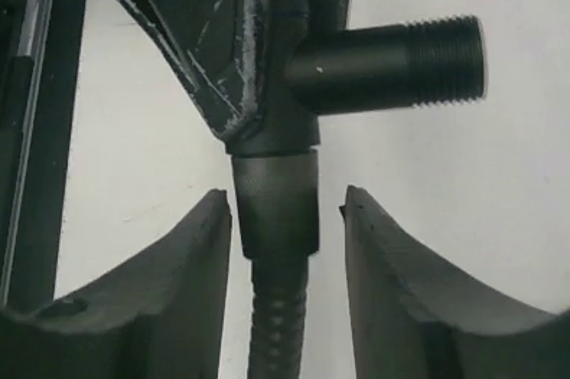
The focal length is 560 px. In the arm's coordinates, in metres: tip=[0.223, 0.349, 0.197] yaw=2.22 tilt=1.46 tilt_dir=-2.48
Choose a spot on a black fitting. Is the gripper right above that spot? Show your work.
Black fitting: pixel (381, 68)
Spot straight below the gripper: (289, 203)
Error right in the picture ≈ 0.022 m
Error up in the picture ≈ 0.014 m
Picture right, in the arm's axes = (cos(yaw), sin(yaw)) = (cos(2.22), sin(2.22)) = (-0.605, 0.797)
Picture up, in the arm's axes = (-sin(yaw), cos(yaw)) = (-0.797, -0.605)
Move = error right · picture right + error up · picture up = 0.022 · (-0.605, 0.797) + 0.014 · (-0.797, -0.605) = (-0.024, 0.009) m
New position = tip + move = (0.223, 0.349) + (-0.024, 0.009) = (0.199, 0.358) m
Length of the move = √((-0.024)² + 0.009²) = 0.026 m
Lined up (within 0.02 m)? 0.026 ≥ 0.02, so no
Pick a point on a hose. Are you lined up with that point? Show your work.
Hose: pixel (279, 317)
Spot straight below the gripper: (289, 203)
Error right in the picture ≈ -0.003 m
Error up in the picture ≈ -0.029 m
Picture right, in the arm's axes = (cos(yaw), sin(yaw)) = (cos(2.22), sin(2.22)) = (-0.605, 0.797)
Picture up, in the arm's axes = (-sin(yaw), cos(yaw)) = (-0.797, -0.605)
Move = error right · picture right + error up · picture up = -0.003 · (-0.605, 0.797) + (-0.029) · (-0.797, -0.605) = (0.025, 0.015) m
New position = tip + move = (0.223, 0.349) + (0.025, 0.015) = (0.248, 0.364) m
Length of the move = √(0.025² + 0.015²) = 0.029 m
Lined up (within 0.02 m)? 0.029 ≥ 0.02, so no
